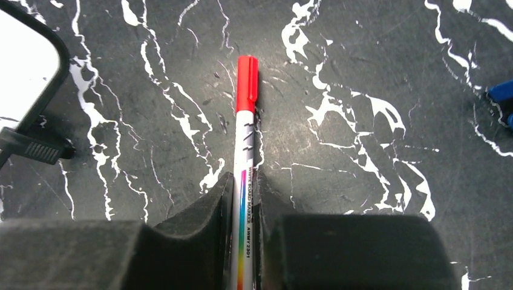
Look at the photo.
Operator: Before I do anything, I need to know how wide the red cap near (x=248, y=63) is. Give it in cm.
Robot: around 1.3 centimeters
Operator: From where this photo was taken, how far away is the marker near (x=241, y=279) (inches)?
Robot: around 4.5 inches
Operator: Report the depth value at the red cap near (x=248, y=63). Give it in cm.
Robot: around 15.9 centimeters
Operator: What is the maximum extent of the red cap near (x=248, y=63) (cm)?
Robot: around 3.5 centimeters
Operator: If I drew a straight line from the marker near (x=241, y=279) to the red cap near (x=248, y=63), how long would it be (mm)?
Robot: around 118 millimeters
